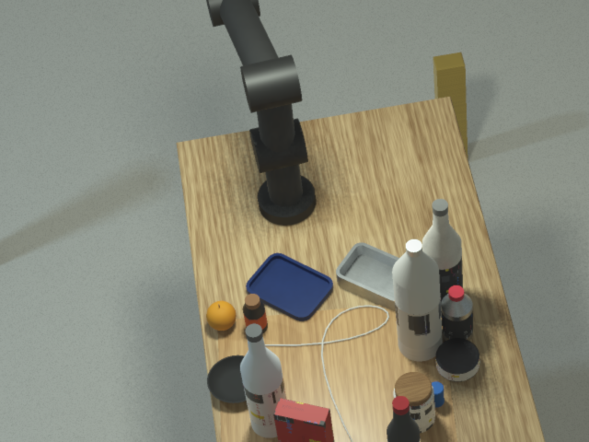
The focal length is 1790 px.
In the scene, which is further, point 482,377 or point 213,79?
point 213,79

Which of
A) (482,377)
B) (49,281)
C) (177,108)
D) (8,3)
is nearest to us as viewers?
(482,377)

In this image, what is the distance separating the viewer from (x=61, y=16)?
5.576 metres

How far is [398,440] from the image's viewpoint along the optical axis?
3.240 metres

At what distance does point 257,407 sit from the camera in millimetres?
3365

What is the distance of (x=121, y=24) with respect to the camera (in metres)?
5.527

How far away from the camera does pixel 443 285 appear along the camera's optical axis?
3512 mm

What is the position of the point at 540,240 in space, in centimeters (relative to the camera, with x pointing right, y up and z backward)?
(66.5, -5.3, -484.6)

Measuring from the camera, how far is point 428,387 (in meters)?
3.352

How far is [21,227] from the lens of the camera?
198.63 inches

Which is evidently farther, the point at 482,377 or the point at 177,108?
the point at 177,108

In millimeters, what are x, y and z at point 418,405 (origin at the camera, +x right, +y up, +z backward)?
(231, -344, -3343)

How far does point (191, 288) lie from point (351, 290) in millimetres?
1275

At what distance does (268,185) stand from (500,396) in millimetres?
673

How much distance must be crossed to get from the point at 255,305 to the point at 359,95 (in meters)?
1.814

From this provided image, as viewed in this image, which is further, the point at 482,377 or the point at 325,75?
the point at 325,75

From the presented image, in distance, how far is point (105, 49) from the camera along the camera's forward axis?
17.931ft

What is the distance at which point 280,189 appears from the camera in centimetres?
371.8

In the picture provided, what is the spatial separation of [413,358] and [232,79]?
6.517ft

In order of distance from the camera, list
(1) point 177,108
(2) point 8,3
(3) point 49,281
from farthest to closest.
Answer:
(2) point 8,3, (1) point 177,108, (3) point 49,281

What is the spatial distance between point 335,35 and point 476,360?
6.968 feet

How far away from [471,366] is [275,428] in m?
0.397

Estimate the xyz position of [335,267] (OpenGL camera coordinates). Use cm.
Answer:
(8.4, -9.6, -369.1)
